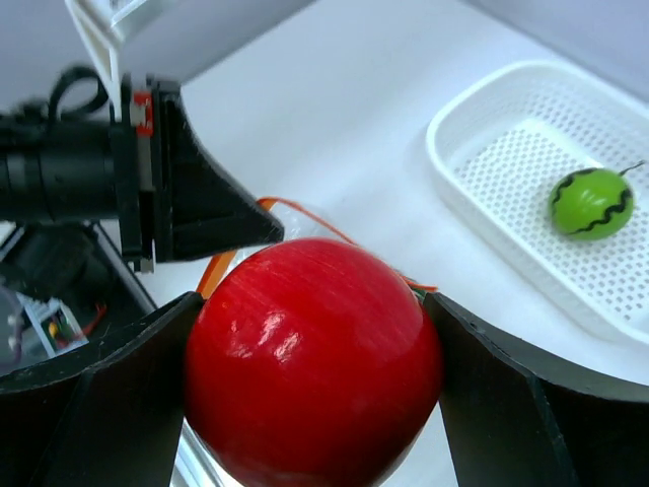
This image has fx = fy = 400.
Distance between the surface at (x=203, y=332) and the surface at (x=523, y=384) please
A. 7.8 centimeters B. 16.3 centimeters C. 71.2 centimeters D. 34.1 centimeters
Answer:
A
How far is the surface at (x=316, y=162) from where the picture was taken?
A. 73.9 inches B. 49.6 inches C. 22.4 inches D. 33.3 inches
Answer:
C
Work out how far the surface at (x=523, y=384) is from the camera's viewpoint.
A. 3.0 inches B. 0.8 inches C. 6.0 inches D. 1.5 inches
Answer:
A
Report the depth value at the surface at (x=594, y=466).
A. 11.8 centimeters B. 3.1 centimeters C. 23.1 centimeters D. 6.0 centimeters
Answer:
D
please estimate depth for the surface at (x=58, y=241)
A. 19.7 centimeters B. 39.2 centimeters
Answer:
B
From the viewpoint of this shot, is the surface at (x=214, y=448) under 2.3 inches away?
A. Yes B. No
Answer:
B
